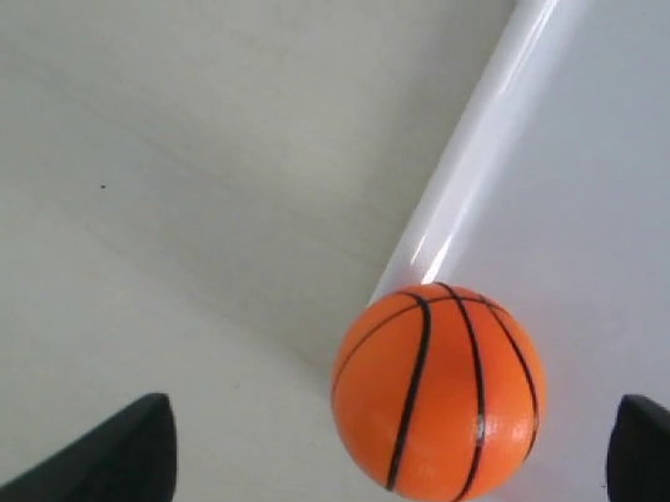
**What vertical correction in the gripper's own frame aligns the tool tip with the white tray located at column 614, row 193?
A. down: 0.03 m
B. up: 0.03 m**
B

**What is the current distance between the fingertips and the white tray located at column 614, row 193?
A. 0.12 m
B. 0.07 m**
A

